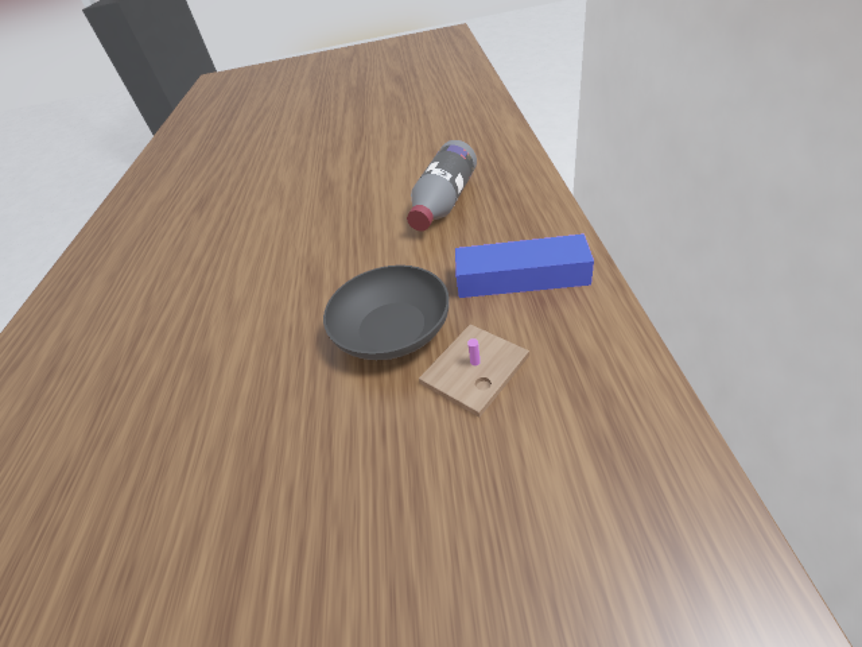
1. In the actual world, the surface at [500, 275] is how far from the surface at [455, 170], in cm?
20.2 cm
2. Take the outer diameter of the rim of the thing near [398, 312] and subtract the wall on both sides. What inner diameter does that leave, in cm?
12.3 cm
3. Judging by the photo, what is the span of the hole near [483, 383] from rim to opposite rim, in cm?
1.5 cm
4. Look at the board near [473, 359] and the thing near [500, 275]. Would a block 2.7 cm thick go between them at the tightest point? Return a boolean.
True
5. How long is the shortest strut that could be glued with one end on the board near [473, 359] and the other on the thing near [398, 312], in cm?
1.7 cm
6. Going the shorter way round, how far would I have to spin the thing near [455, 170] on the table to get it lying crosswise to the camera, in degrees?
70 degrees
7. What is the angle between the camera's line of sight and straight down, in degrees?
46 degrees
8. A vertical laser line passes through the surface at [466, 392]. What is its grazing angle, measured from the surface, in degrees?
90 degrees
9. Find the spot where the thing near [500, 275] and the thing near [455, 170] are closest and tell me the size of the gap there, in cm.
7.2 cm
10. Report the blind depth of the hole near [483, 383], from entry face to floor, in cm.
0.6 cm
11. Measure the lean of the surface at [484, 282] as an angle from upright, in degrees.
0 degrees
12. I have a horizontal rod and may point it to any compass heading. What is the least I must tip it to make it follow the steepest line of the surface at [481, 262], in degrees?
0 degrees
